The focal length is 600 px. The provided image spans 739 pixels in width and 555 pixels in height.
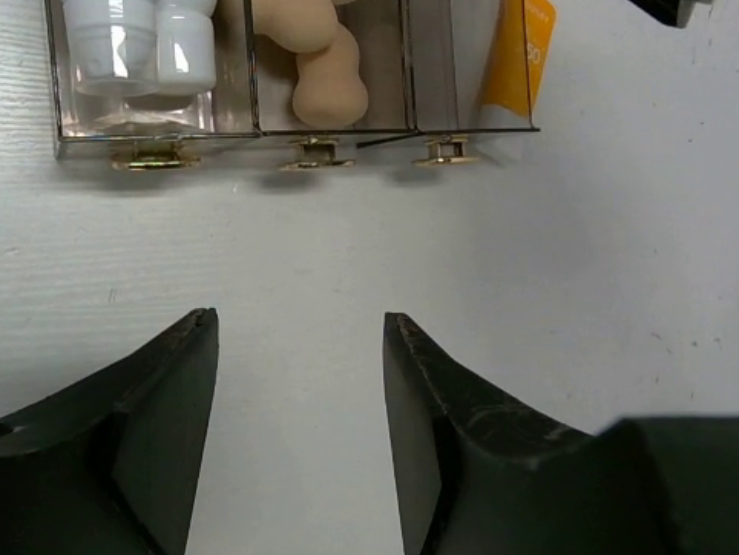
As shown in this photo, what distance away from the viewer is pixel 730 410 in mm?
564

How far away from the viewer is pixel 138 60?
0.218 meters

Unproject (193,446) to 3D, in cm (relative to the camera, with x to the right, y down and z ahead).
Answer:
(-3.6, 3.5, 12.3)

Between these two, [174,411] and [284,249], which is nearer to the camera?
[174,411]

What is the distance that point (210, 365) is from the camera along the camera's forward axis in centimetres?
13.9

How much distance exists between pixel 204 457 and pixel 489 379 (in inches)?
7.70

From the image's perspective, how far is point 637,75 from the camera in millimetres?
467

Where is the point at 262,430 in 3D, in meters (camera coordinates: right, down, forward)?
(-0.059, 0.084, 0.331)

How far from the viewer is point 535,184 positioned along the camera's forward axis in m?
0.422

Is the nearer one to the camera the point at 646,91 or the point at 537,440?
the point at 537,440

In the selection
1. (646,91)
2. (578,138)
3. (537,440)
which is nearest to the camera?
(537,440)

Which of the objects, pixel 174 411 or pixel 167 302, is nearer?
pixel 174 411

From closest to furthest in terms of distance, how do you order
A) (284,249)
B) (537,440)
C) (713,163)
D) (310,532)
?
1. (537,440)
2. (284,249)
3. (310,532)
4. (713,163)

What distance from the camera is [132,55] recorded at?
21.6 cm

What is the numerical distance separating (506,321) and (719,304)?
24.6cm

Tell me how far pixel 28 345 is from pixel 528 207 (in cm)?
31.7

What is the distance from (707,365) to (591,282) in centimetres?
16.8

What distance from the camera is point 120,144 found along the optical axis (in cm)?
23.1

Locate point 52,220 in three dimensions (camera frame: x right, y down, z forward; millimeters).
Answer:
(-147, -27, 267)

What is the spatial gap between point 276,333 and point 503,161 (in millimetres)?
191

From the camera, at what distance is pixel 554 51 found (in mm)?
422

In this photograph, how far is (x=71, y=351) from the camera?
0.276 meters

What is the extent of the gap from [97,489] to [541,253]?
1.281 ft
